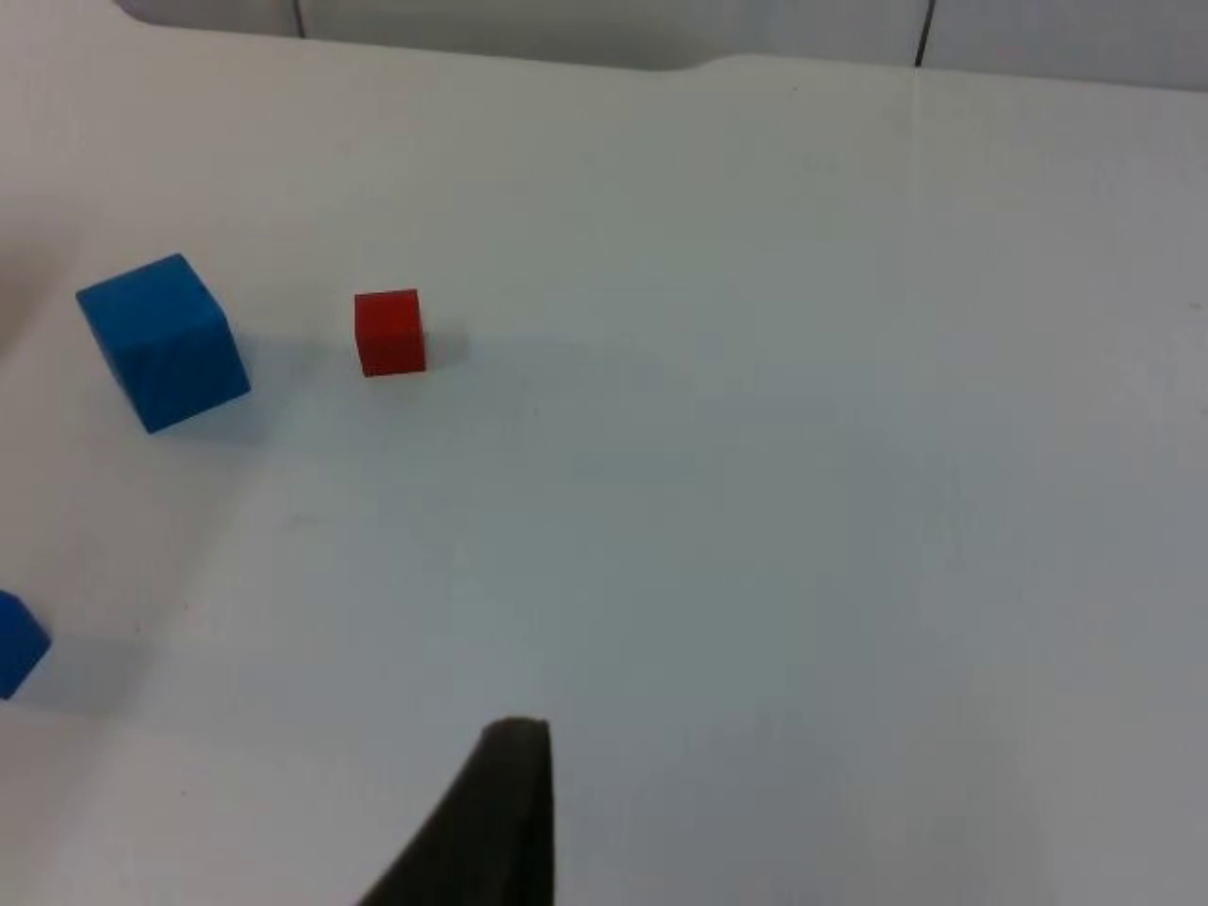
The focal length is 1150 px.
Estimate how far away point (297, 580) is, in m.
0.47
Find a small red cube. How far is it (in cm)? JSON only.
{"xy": [391, 335], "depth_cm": 53.1}
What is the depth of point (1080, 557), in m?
0.49
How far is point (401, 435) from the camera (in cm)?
52.6
